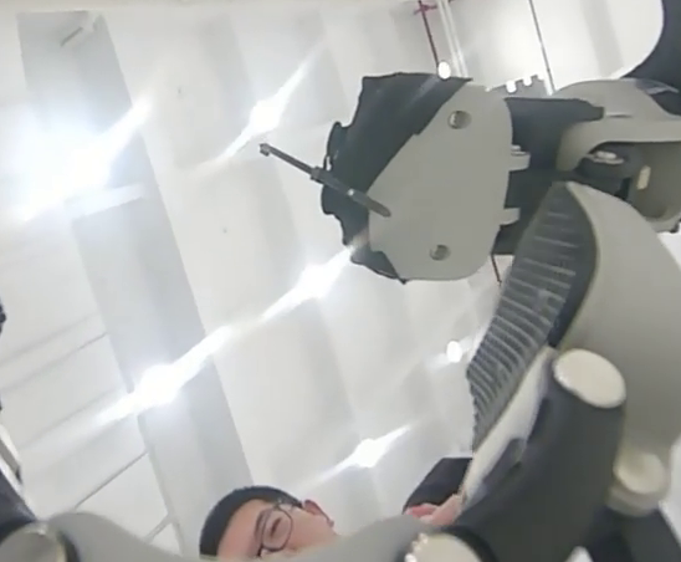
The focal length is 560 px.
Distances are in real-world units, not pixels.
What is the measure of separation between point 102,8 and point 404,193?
5.477 metres

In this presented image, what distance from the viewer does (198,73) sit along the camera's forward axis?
522.7cm

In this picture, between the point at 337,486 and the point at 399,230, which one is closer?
the point at 399,230

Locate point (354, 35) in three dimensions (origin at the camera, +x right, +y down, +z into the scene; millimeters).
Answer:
(165, -3097, 6645)

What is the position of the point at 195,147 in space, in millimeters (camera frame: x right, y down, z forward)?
(-1462, -1353, 5262)

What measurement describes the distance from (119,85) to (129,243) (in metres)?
1.513

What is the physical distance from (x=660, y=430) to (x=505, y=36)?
8.078 metres

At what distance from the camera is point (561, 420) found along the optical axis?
0.257 ft

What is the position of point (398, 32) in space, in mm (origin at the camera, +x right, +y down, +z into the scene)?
(755, -3362, 7215)

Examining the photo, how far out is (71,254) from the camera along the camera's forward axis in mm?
4636

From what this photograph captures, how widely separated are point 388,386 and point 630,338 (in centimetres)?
693.3

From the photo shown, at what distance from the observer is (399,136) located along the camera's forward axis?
171 mm

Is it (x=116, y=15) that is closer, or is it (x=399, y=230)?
(x=399, y=230)

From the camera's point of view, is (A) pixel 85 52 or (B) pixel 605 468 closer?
(B) pixel 605 468

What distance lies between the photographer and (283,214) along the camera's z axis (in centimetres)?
583.0

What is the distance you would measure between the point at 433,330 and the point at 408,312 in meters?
0.510

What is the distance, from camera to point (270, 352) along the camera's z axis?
5796 millimetres

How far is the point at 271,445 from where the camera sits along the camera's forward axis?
5866mm

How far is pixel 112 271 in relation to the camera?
16.268ft

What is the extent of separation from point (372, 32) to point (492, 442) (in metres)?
7.534

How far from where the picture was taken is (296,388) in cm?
603.4

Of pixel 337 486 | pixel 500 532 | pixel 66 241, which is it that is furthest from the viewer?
pixel 337 486

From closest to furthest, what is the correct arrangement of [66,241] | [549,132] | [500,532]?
[500,532] → [549,132] → [66,241]
